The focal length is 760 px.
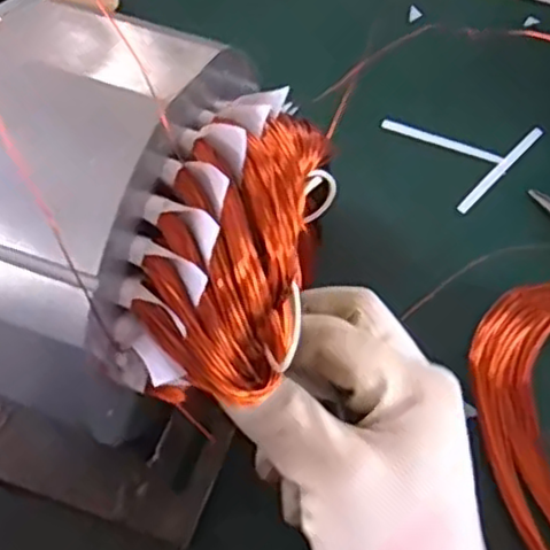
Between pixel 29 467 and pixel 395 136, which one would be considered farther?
pixel 395 136

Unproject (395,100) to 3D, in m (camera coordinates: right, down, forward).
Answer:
(0.077, -0.112, 0.478)

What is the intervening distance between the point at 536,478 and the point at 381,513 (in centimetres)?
15.1

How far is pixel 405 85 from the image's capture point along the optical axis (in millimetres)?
482

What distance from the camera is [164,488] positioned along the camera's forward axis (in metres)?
0.35

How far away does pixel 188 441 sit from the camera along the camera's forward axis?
360mm

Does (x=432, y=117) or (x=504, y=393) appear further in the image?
(x=432, y=117)

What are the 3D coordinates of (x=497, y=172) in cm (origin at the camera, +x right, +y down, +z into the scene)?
(13.5, -6.2, 45.1)

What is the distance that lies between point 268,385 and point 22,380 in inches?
3.30

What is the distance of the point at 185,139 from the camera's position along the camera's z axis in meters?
0.25

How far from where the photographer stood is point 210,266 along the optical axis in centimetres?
23.9

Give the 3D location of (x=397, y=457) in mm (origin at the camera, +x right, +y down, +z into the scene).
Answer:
(42, 61, 261)

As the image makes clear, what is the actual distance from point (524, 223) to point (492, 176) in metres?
0.04

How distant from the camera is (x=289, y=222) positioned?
0.814ft

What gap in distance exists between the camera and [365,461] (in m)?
0.26

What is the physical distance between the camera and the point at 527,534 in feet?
1.19

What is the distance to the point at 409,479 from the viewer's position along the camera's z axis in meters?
0.26

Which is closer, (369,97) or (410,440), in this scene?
(410,440)

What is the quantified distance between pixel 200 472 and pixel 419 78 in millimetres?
282

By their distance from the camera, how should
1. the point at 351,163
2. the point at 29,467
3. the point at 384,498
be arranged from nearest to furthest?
the point at 384,498, the point at 29,467, the point at 351,163

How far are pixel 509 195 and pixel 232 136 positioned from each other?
0.818 feet

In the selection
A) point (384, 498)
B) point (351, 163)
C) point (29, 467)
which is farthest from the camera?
point (351, 163)

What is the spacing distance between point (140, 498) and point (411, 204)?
21.7 cm
